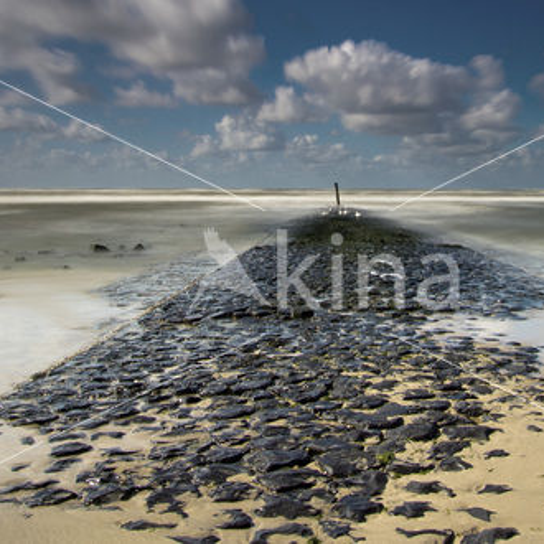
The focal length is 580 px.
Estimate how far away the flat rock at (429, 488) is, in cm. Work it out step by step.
Endpoints: (403, 487), (453, 491)
True size ≈ 35.7 cm
Size in pixels = √((453 - 403)² + (491 - 487)²) = 50 px
Distance = focal length · true size / size in pixels = 580 · 35.7 / 50 = 414.1 cm
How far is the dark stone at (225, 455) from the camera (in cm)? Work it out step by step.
Endpoints: (205, 455), (244, 455)
True size ≈ 30.6 cm
Size in pixels = 244 - 205 = 39 px
Distance = focal length · true size / size in pixels = 580 · 30.6 / 39 = 455.1 cm
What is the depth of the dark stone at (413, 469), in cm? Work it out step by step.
Endpoints: (387, 470), (433, 465)
True size ≈ 34.8 cm
Size in pixels = √((433 - 387)² + (470 - 465)²) = 46 px
Distance = focal length · true size / size in pixels = 580 · 34.8 / 46 = 438.8 cm
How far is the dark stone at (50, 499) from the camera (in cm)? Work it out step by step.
Endpoints: (29, 502), (77, 496)
True size ≈ 33.4 cm
Size in pixels = √((77 - 29)² + (502 - 496)²) = 48 px
Distance = focal length · true size / size in pixels = 580 · 33.4 / 48 = 403.6 cm
